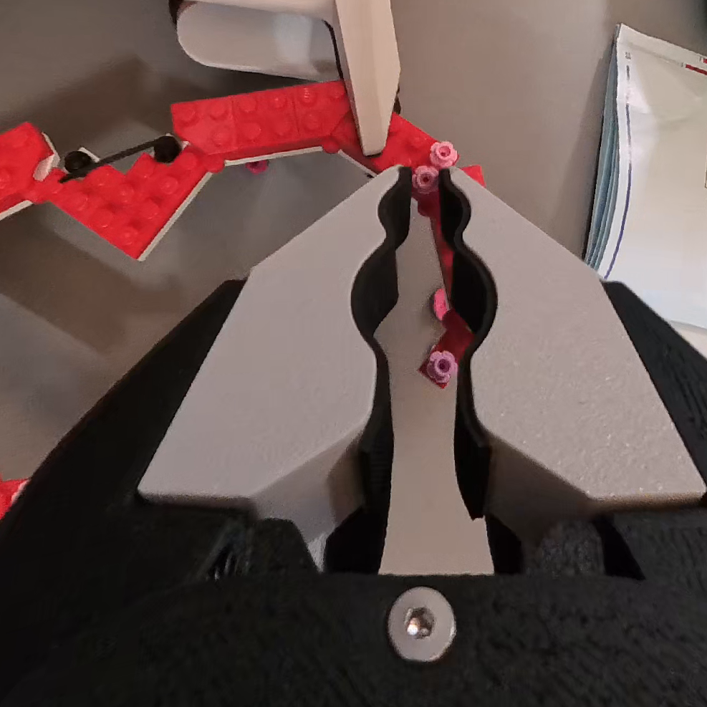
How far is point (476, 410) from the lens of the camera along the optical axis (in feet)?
0.250

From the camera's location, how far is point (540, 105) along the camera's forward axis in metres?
0.221

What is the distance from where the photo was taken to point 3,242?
7.91 inches

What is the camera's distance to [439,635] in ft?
0.189

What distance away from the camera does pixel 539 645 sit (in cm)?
5.4

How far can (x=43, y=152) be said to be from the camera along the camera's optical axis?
0.153 metres

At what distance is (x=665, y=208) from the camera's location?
20.9 centimetres

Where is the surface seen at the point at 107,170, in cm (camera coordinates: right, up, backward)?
(-6.4, 5.0, -15.4)

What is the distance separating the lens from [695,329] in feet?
0.764

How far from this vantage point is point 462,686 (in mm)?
53
